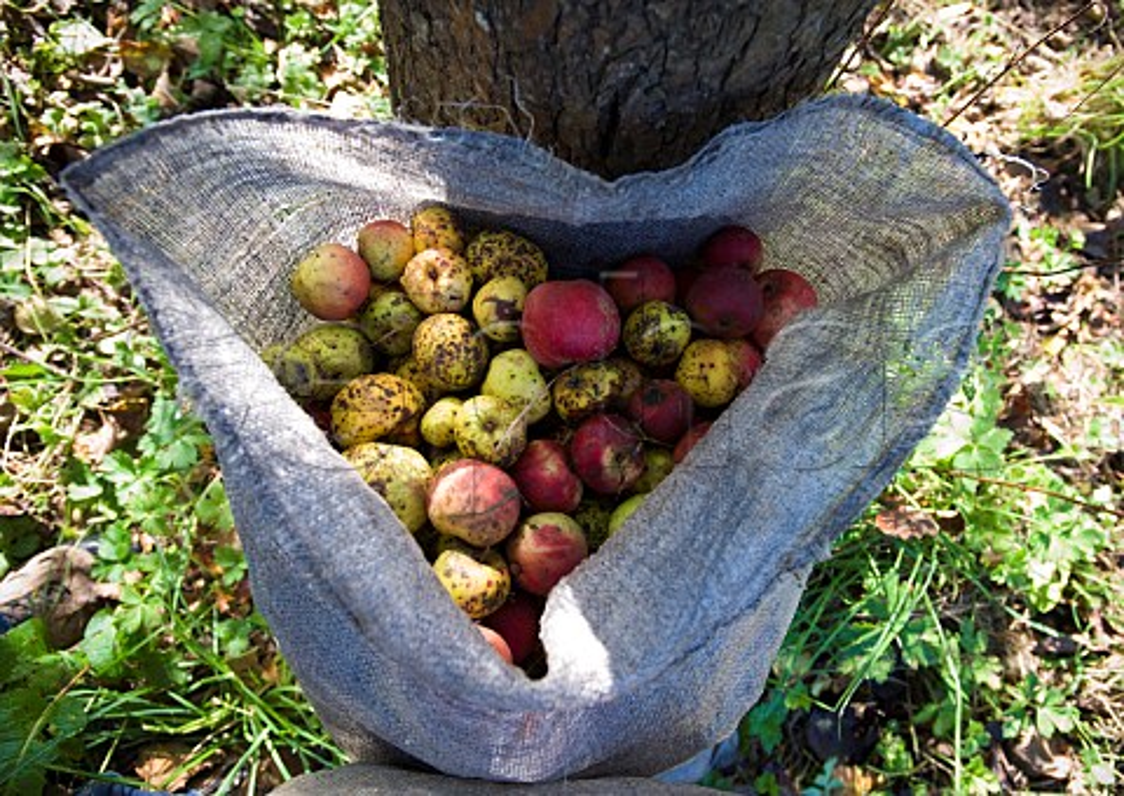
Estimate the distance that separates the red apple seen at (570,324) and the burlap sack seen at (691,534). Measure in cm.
about 18.1 centimeters

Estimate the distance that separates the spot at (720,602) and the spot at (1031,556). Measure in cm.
about 52.2 centimeters

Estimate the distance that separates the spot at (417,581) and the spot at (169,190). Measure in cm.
about 31.1 centimeters

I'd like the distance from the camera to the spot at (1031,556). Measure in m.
about 1.112 meters

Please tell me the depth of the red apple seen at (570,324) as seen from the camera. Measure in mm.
about 835 millimeters

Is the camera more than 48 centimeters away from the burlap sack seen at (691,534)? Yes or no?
yes

